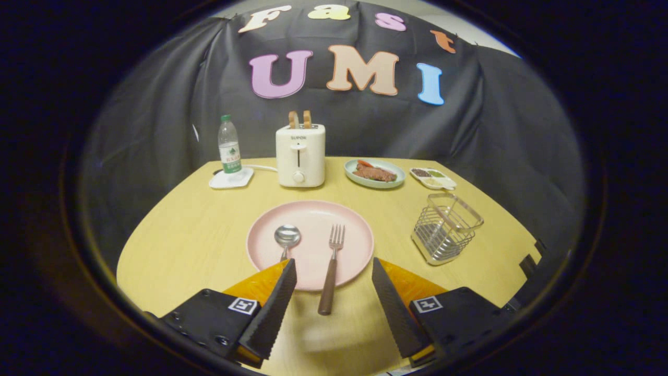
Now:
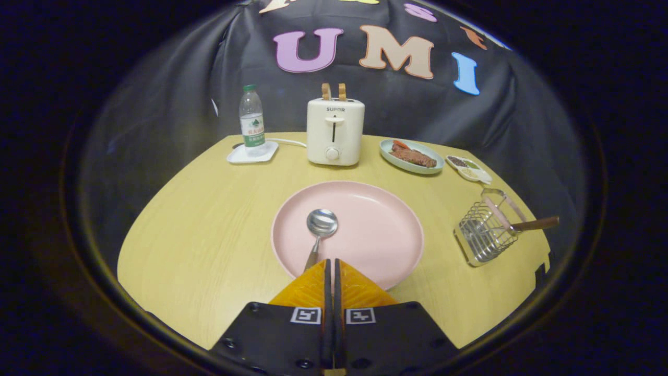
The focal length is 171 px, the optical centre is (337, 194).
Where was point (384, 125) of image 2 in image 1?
[352, 144]
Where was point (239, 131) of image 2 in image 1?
[218, 158]
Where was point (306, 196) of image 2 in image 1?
[274, 214]
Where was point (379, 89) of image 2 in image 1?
[346, 109]
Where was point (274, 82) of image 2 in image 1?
[249, 108]
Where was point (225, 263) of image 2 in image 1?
[212, 270]
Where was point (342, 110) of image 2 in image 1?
[304, 138]
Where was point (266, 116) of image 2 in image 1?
[242, 143]
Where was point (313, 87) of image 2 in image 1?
[284, 114]
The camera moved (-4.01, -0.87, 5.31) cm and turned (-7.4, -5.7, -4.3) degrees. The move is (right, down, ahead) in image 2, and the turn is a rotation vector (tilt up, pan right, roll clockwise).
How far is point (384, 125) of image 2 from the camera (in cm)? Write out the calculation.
Match in image 1: (352, 144)
Lens distortion: too large to triangulate
Depth by eye ≈ 71.0 cm
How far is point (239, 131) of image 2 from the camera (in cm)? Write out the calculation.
Match in image 1: (218, 158)
Lens distortion: too large to triangulate
Depth by eye ≈ 65.6 cm
